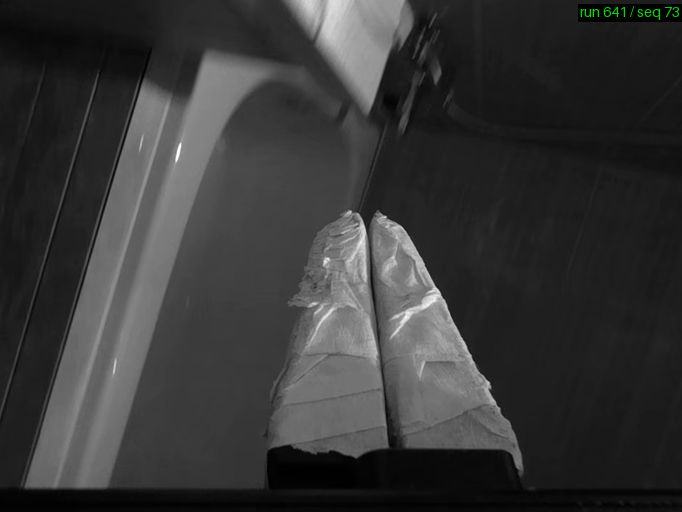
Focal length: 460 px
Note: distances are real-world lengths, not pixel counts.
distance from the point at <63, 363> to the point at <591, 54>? 754 mm
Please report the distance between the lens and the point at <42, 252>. 510 mm
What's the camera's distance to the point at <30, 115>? 526 mm
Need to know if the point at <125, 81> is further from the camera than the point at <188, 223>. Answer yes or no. no
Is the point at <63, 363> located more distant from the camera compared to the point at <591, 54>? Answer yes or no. no
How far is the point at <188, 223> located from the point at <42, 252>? 167 mm
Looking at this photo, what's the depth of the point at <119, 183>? 495 mm
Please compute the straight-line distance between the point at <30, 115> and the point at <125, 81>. 135 mm
